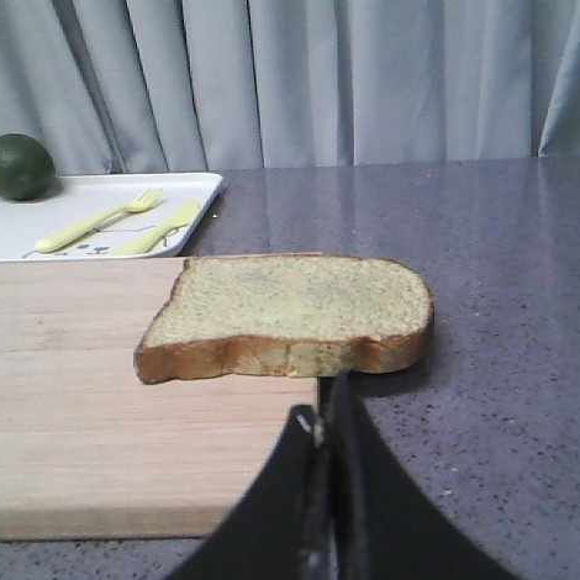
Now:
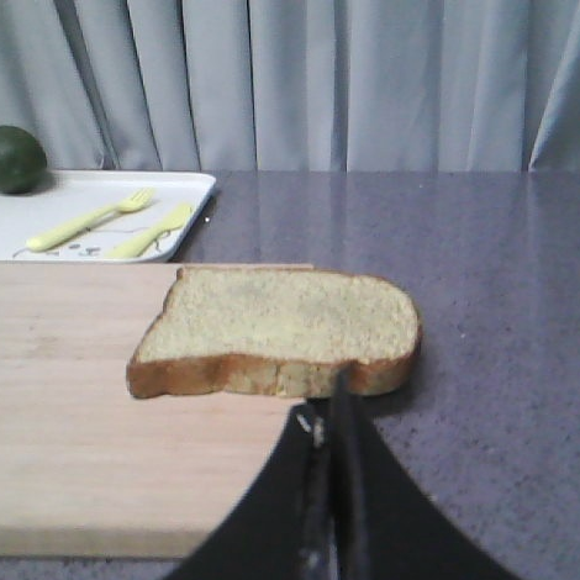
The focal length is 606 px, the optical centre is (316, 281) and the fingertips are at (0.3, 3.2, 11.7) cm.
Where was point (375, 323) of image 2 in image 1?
[386, 302]
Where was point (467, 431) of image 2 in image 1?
[485, 404]
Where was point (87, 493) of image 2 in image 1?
[96, 474]
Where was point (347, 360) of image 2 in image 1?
[358, 338]
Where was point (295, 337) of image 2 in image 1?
[305, 318]
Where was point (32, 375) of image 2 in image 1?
[40, 366]
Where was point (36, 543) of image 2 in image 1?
[46, 525]
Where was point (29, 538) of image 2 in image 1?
[38, 521]
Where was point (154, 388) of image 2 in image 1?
[163, 372]
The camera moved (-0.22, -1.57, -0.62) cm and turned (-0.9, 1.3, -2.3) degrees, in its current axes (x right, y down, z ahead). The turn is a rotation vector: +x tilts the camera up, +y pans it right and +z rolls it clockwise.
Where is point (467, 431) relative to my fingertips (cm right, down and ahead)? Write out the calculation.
Same point in image 1: (485, 404)
Lens distortion: small
With the camera's turn undone = (485, 404) rotated by (0.9, -1.3, 2.3) degrees = (465, 400)
Disparity in y = 400 - 431 = -31 px
Pixels from centre = 400 - 281 = 119 px
Depth = (focal length × move down - pixels from centre × move ahead) / disparity = (606 × (-1.57) - 119 × (-0.62)) / (-31) = (-951.42 - (-73.78)) / (-31) = -877.64 / (-31) = 28.3 cm
Right of the camera = (x - centre x) × depth / focal length = (467 - 316) × 28.3 / 606 = 7.1 cm
Down from the camera = (y - centre y) × depth / focal length = (431 - 281) × 28.3 / 606 = 7.0 cm
Offset = (right, down, depth) - fingertips = (7.1, 7.0, 28.3) - (0.3, 3.2, 11.7) = (6.8, 3.8, 16.6) cm
If I closed now, would that point be between the fingertips? no
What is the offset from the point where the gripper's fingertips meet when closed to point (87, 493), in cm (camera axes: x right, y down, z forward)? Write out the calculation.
Same point in image 1: (96, 474)
Lens distortion: small
With the camera's turn undone = (96, 474) rotated by (0.9, -1.3, 2.3) degrees = (74, 456)
Disparity in y = 456 - 493 = -37 px
Pixels from centre = 456 - 281 = 175 px
Depth = (focal length × move down - pixels from centre × move ahead) / disparity = (606 × (-1.57) - 175 × (-0.62)) / (-37) = (-951.42 - (-108.5)) / (-37) = -842.92 / (-37) = 22.8 cm
Right of the camera = (x - centre x) × depth / focal length = (87 - 316) × 22.8 / 606 = -8.6 cm
Down from the camera = (y - centre y) × depth / focal length = (493 - 281) × 22.8 / 606 = 8.0 cm
Offset = (right, down, depth) - fingertips = (-8.6, 8.0, 22.8) - (0.3, 3.2, 11.7) = (-8.9, 4.8, 11.1) cm
If I closed now, would that point be between the fingertips? no
